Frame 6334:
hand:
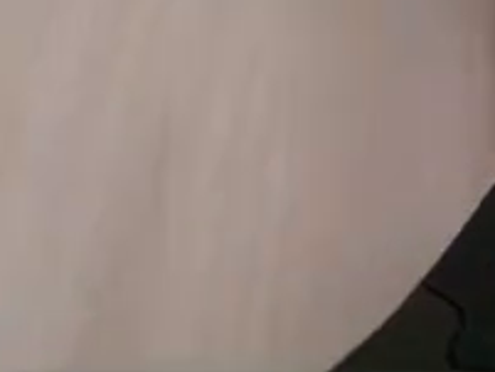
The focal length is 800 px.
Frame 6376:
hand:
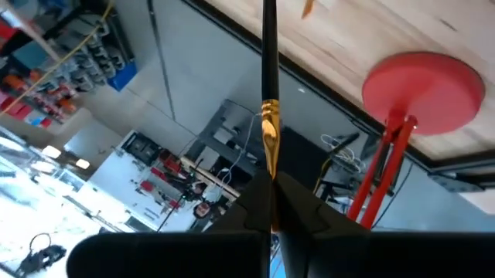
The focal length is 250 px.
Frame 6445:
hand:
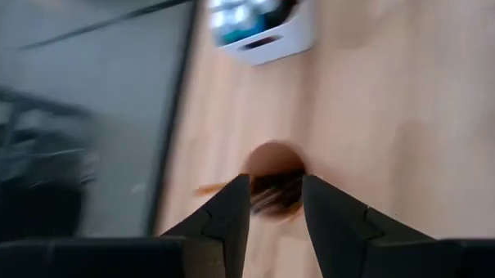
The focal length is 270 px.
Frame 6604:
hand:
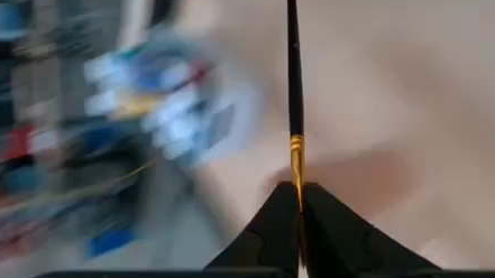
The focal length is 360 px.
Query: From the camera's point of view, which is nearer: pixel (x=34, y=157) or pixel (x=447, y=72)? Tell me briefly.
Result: pixel (x=447, y=72)
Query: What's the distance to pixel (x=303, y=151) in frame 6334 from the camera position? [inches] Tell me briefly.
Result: 5.2 inches, roughly.
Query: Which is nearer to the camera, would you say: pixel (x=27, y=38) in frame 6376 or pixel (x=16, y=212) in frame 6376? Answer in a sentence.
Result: It looks like pixel (x=27, y=38) in frame 6376 is nearer.
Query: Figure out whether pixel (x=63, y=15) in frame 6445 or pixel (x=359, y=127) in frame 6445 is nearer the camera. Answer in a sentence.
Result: Pixel (x=359, y=127) in frame 6445 is closer.
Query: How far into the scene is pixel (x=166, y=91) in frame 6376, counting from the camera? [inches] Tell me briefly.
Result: About 145.7 inches from the camera.
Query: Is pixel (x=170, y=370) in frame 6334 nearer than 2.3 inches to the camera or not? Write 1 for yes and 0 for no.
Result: 0
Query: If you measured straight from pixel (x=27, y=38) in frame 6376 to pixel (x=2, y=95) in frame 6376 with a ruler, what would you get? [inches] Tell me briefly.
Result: approx 22.0 inches
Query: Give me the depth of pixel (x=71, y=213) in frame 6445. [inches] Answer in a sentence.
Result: I'd say 81.8 inches.
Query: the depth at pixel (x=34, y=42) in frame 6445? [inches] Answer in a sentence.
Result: I'd estimate 139.7 inches.
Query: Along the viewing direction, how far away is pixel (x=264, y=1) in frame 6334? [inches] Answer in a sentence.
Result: It's about 5.6 inches away.
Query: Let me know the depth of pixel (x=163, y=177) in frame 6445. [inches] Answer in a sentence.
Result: Pixel (x=163, y=177) in frame 6445 sits about 20.2 inches away.
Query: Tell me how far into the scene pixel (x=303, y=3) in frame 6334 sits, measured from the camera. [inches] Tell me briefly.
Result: 5.5 inches from the camera.
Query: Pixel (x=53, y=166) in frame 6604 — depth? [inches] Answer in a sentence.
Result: The camera is 115.2 inches from pixel (x=53, y=166) in frame 6604.
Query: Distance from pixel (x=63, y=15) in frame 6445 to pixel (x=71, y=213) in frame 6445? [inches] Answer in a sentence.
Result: I'd say 98.9 inches.
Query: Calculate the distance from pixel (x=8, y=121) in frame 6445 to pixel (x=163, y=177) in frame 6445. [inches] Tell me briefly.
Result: About 95.2 inches.
